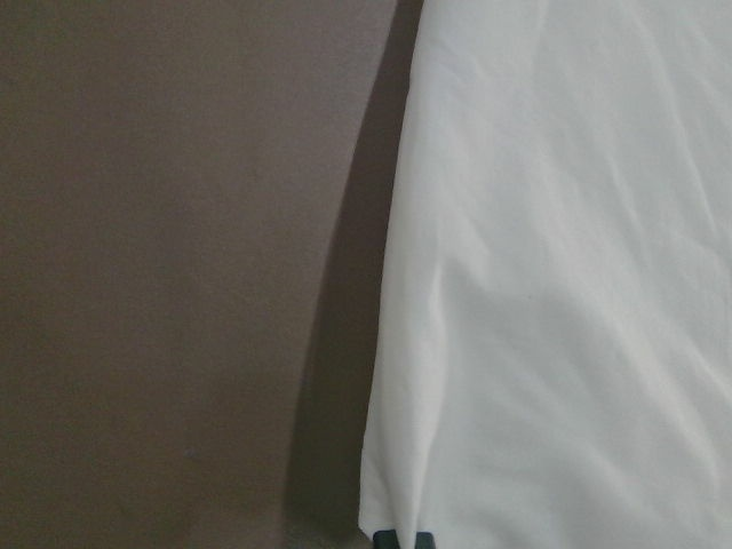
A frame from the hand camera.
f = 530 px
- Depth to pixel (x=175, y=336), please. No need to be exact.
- 0.14 m.
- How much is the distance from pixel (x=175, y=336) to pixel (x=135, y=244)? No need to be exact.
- 0.03 m.
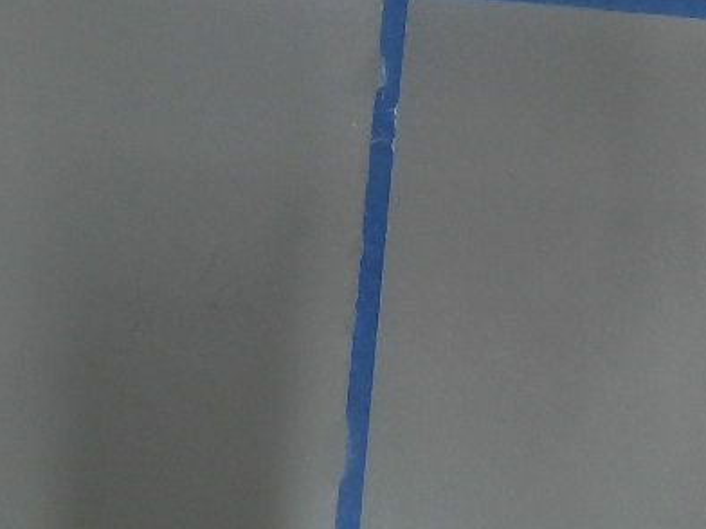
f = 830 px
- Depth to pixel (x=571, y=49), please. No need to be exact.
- 0.33 m.
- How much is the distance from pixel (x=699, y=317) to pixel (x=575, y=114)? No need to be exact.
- 0.10 m.
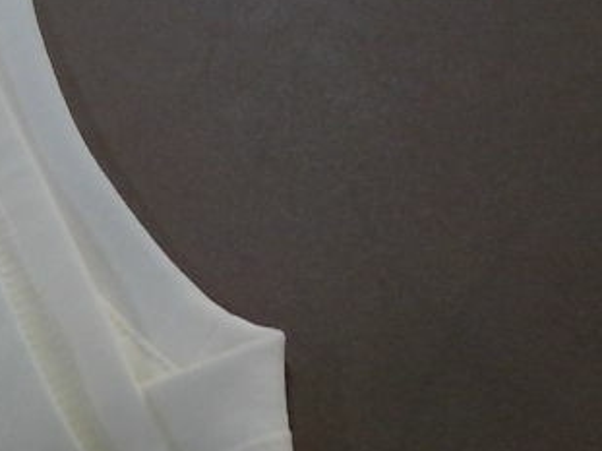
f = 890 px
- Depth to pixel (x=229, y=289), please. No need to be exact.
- 0.21 m.
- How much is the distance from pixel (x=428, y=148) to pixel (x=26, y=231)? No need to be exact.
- 0.10 m.
